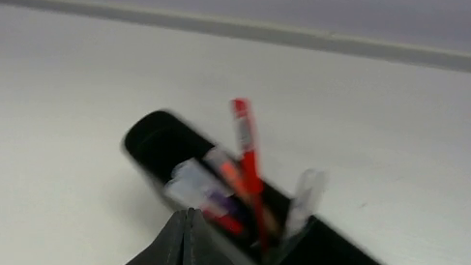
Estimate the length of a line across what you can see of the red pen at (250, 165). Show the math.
Actual size ≈ 10.8 cm
Edges: (240, 99), (264, 252)
Apparent size = √((264 − 240)² + (252 − 99)²) = 155 px
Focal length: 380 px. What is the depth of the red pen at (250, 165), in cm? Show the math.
Distance = focal length × actual size / apparent size = 380 × 10.8 / 155 = 26.5 cm
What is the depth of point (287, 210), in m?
0.26
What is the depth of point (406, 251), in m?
0.32
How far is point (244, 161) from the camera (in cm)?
25.3
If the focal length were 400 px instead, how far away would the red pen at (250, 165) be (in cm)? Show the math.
Distance = focal length × actual size / apparent size = 400 × 10.8 / 155 = 27.9 cm
